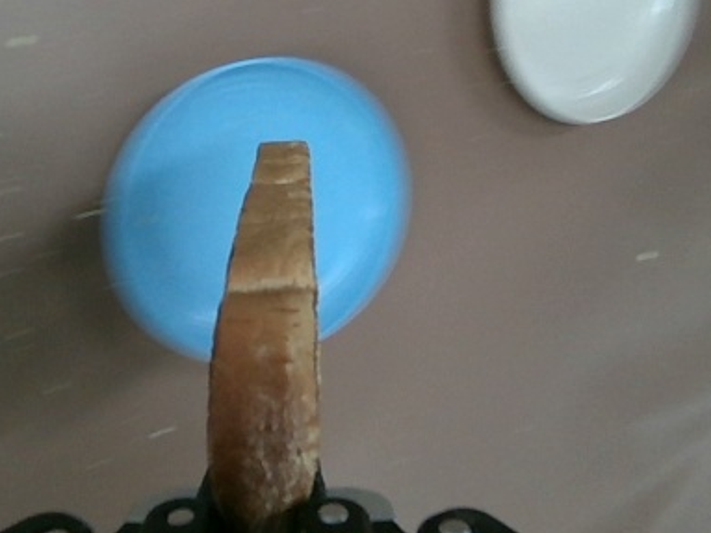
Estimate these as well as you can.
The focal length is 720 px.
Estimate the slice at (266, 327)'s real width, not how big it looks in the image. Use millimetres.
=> 19
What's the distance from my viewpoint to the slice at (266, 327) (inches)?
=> 5.0
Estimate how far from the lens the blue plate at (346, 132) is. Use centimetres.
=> 49.0
